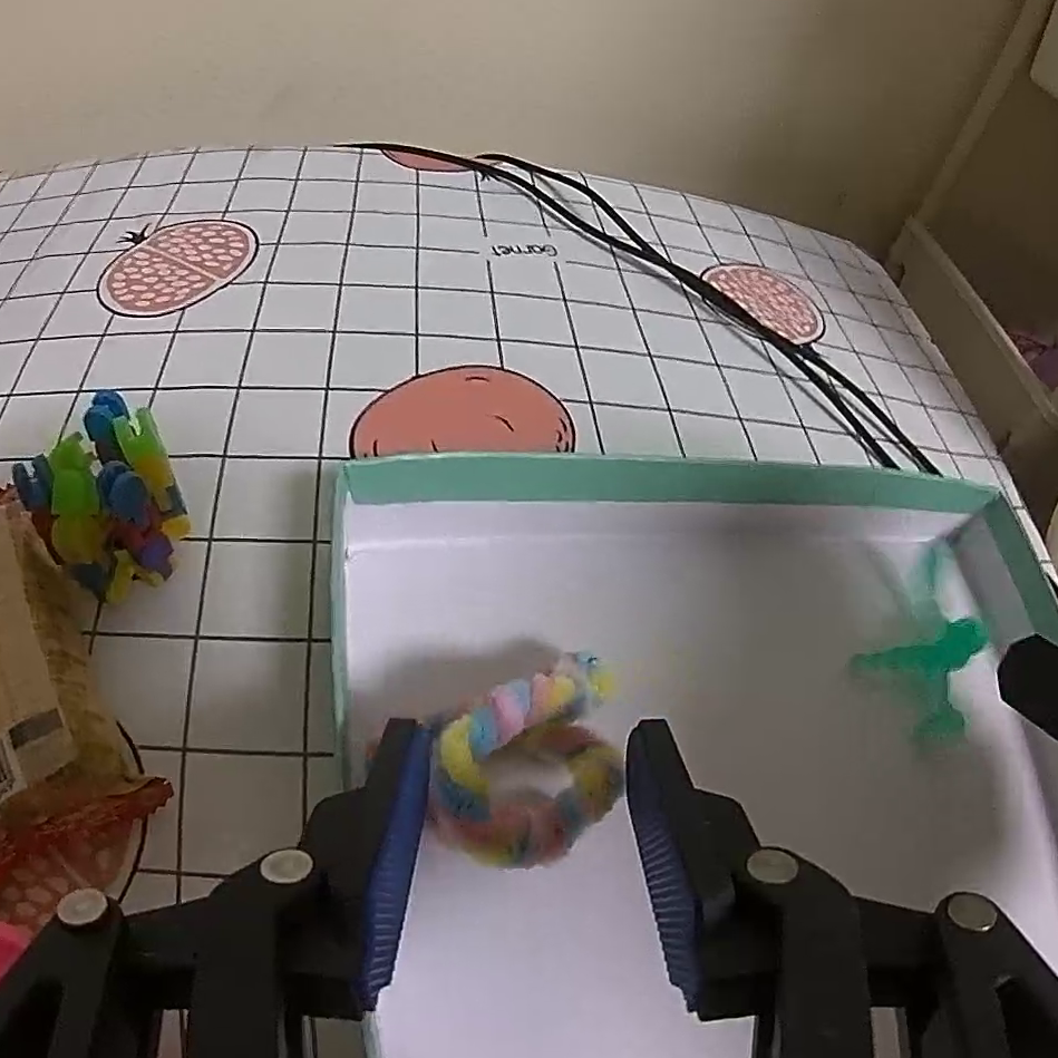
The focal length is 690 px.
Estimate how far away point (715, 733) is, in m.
0.166
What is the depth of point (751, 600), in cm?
19.0
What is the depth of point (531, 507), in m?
0.178
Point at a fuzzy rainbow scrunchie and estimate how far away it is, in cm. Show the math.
Position in the image: (527, 716)
Endpoints: (511, 681), (538, 864)
Span in the image = sqrt((538 - 511)^2 + (864 - 681)^2) = 185 px
Physical span: about 3.5 cm
Depth = focal length * physical span / span in the image = 690 * 3.5 / 185 = 13.1 cm
